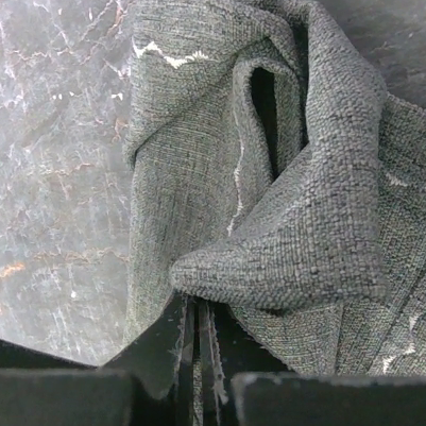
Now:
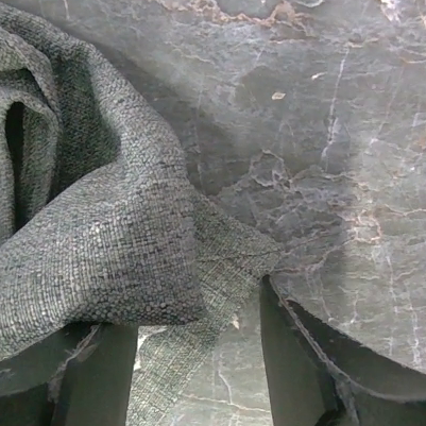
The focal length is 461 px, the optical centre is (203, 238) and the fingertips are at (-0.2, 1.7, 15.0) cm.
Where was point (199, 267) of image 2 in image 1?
out of view
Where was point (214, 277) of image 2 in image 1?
out of view
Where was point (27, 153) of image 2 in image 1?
[279, 124]
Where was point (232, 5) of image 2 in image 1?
out of view
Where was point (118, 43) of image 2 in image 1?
out of view
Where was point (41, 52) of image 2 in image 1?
[280, 17]
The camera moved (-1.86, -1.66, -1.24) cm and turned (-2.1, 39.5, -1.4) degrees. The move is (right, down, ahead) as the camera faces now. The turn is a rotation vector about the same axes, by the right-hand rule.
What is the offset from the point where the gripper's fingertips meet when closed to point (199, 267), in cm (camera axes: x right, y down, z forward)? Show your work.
In image 1: out of view, so can't triangulate
Depth ≈ 14.2 cm
Right of the camera = (x − centre x) × depth / focal length = (199 − 203) × 14.2 / 461 = -0.1 cm
Down from the camera = (y − centre y) × depth / focal length = (267 − 238) × 14.2 / 461 = 0.9 cm
Offset = (right, down, depth) − fingertips = (-0.1, 0.9, 14.2) − (-0.2, 1.7, 15.0) = (0.1, -0.8, -0.8) cm
Would closing now pinch that exact spot? maybe
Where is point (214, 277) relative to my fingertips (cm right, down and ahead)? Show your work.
In image 1: out of view, so can't triangulate
Depth ≈ 14.4 cm
Right of the camera = (x − centre x) × depth / focal length = (214 − 203) × 14.4 / 461 = 0.3 cm
Down from the camera = (y − centre y) × depth / focal length = (277 − 238) × 14.4 / 461 = 1.2 cm
Offset = (right, down, depth) − fingertips = (0.3, 1.2, 14.4) − (-0.2, 1.7, 15.0) = (0.5, -0.5, -0.6) cm
Would closing now pinch that exact spot? yes
